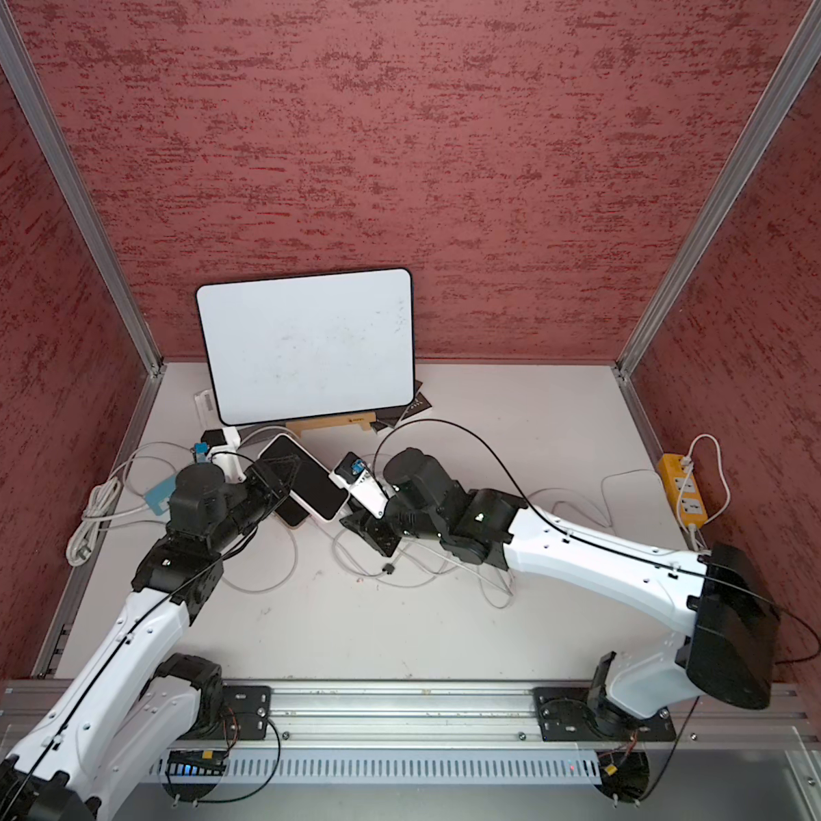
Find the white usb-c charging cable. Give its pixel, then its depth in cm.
(294, 542), 93.5 cm
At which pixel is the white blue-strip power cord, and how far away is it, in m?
(106, 491), 0.999 m
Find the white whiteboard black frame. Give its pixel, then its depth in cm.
(294, 345), 99.2 cm
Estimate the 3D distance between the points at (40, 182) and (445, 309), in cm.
81.3
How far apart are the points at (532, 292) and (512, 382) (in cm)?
22.5
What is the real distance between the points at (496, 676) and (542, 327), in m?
0.772
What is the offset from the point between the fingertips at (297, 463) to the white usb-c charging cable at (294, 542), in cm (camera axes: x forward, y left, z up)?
15.8, 2.8, -16.8
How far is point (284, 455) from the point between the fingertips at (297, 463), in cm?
2.6
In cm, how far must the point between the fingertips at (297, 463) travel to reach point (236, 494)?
12.7
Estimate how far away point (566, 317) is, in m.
1.171
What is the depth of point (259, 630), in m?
0.844
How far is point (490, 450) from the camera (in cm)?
61.8
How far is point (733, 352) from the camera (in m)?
0.918
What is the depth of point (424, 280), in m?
1.088
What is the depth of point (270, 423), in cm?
104.6
